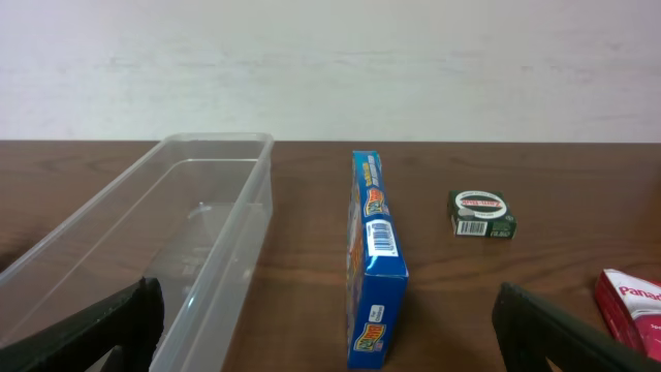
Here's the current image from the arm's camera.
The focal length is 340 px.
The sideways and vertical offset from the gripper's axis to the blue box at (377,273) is 0.030 m to the right and 0.061 m down.
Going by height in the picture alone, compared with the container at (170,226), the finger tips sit lower.
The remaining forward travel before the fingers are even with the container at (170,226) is 0.265 m.
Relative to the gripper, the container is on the left.
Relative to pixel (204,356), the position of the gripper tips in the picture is higher.
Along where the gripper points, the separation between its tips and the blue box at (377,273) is 0.089 m.
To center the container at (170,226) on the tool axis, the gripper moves 0.186 m to the left and 0.138 m down.
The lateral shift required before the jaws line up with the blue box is 0.030 m to the right.
